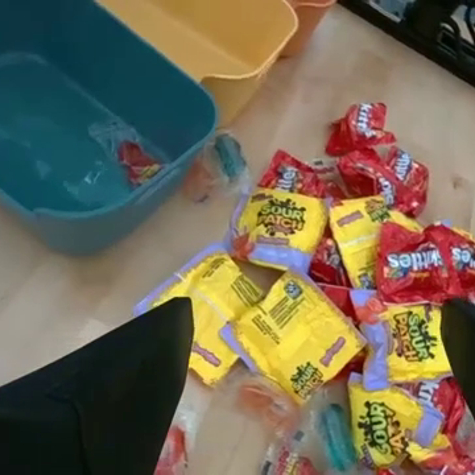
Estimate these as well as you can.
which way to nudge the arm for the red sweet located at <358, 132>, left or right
From what I can see, right.
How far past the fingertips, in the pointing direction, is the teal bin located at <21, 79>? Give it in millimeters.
About 263 millimeters, forward only.
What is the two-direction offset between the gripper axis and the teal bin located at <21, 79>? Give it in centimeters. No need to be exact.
Move the gripper 22 centimeters to the left and 6 centimeters up.
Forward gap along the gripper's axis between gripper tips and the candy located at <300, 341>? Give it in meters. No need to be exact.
Looks like 0.16 meters.
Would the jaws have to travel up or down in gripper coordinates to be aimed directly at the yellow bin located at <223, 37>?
It's up in the gripper's frame.
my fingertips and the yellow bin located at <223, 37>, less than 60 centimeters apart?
yes
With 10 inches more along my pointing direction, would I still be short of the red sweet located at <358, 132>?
yes
